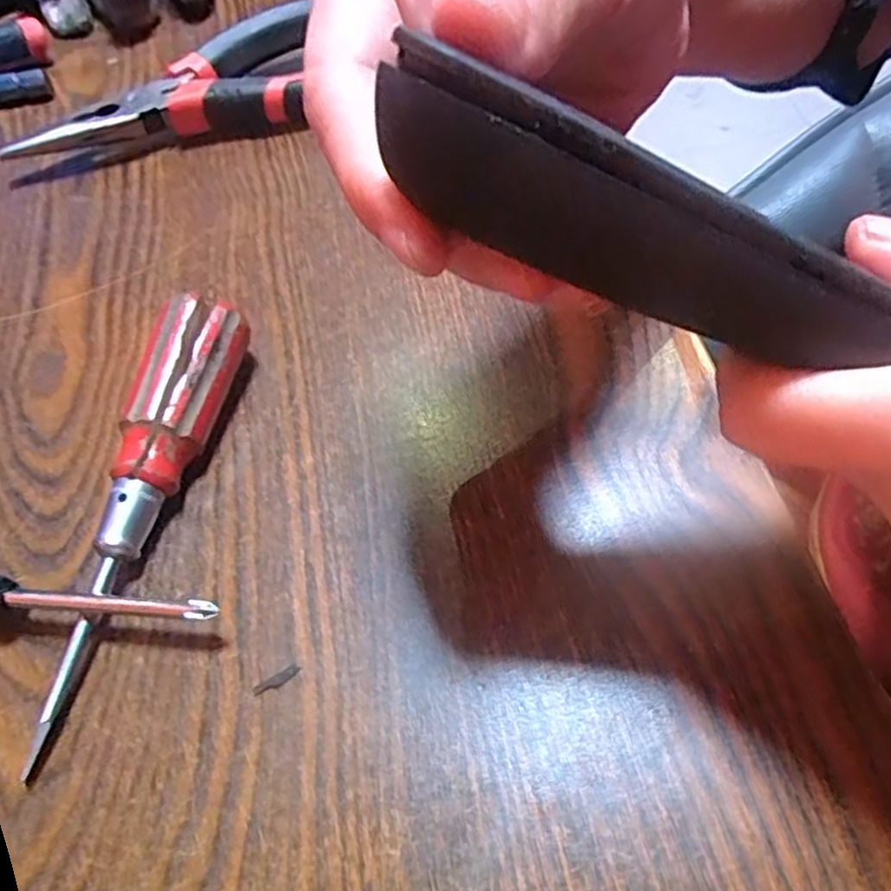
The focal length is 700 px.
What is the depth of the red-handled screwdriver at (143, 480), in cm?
19.5
